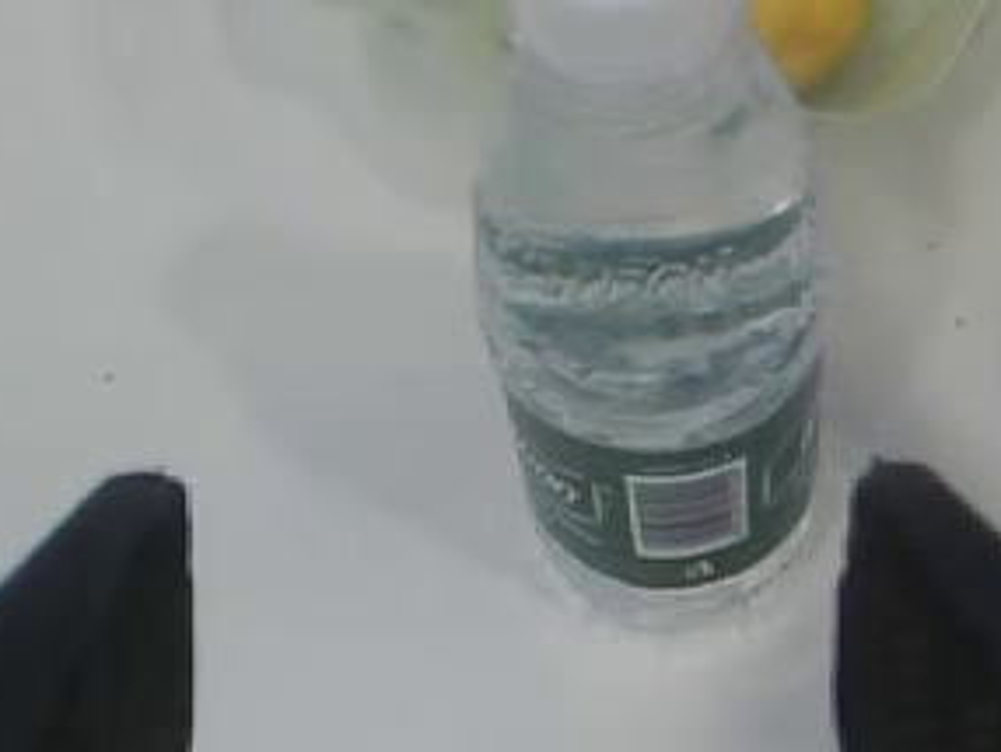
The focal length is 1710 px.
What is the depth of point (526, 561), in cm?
36.4
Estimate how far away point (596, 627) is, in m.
0.35
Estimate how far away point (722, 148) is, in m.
0.25
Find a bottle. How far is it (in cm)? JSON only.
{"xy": [645, 264], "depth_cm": 25.6}
